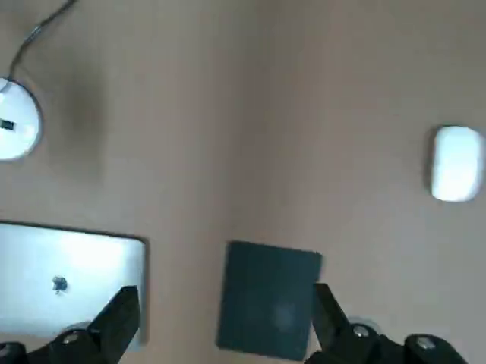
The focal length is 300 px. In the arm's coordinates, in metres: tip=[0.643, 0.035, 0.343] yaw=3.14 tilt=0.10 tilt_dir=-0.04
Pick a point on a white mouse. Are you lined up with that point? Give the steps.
White mouse: pixel (458, 163)
Spot straight below the gripper: (259, 193)
Gap right in the image ≈ 0.296 m
Gap up in the image ≈ 0.050 m
Image right, in the arm's axes = (cos(yaw), sin(yaw)) = (cos(3.14), sin(3.14)) = (-1.000, 0.002)
Image up, in the arm's axes = (-sin(yaw), cos(yaw)) = (-0.002, -1.000)
Move = gap right × image right + gap up × image up = 0.296 × (-1.000, 0.002) + 0.050 × (-0.002, -1.000) = (-0.296, -0.049) m
Goal = tip + move = (0.643, 0.035) + (-0.296, -0.049) = (0.347, -0.014) m
Length of the move = √((-0.296)² + (-0.049)²) = 0.300 m
Lined up (within 0.02 m)? 0.300 ≥ 0.02, so no
